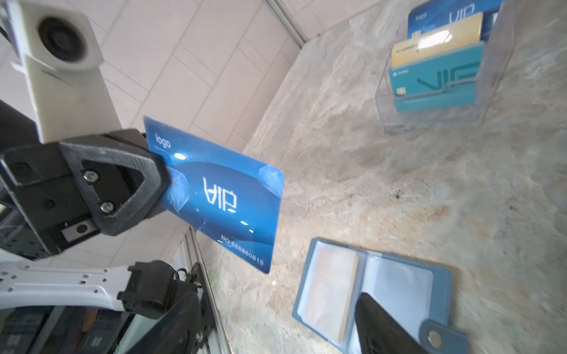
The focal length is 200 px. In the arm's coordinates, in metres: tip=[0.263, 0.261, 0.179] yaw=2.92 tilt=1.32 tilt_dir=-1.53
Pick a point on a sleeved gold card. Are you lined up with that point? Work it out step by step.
Sleeved gold card: at (333, 289)
Spot straight below the gripper: (399, 342)
Offset right in the image ≈ -0.049 m
Offset up in the image ≈ 0.050 m
Image right, in the arm's axes = (cos(yaw), sin(yaw)) = (cos(2.92), sin(2.92)) = (-0.976, 0.220)
Image up, in the arm's axes = (-sin(yaw), cos(yaw)) = (-0.220, -0.976)
Move = offset right × image right + offset up × image up = -0.049 × (-0.976, 0.220) + 0.050 × (-0.220, -0.976) = (0.037, -0.060) m
Target = tip + move = (0.263, 0.261) + (0.037, -0.060) = (0.300, 0.201) m
Length of the move = √(0.037² + (-0.060)²) = 0.070 m
Lined up (within 0.02 m)? 0.070 ≥ 0.02, so no
